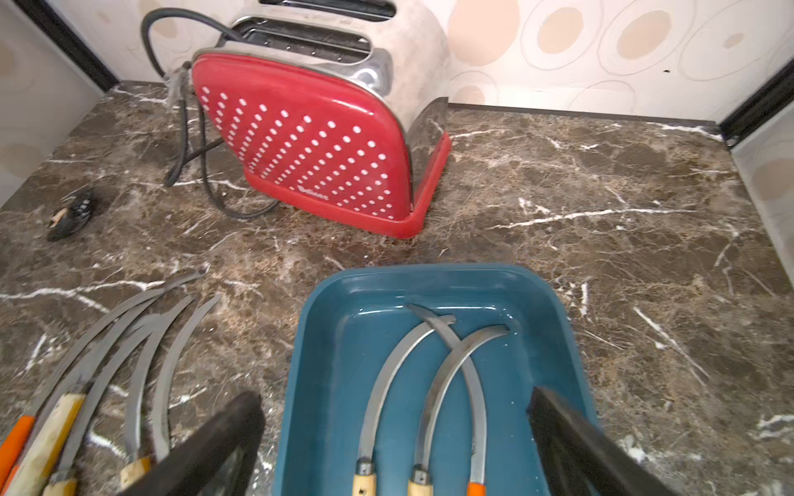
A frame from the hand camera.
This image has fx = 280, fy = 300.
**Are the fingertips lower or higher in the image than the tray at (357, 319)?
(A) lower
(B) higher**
A

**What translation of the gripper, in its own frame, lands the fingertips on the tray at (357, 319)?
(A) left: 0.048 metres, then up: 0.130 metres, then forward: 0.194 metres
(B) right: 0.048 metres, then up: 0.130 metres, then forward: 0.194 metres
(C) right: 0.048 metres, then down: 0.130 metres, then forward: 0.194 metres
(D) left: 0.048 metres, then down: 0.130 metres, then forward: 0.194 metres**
D

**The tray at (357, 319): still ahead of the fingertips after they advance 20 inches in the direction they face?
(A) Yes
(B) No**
B

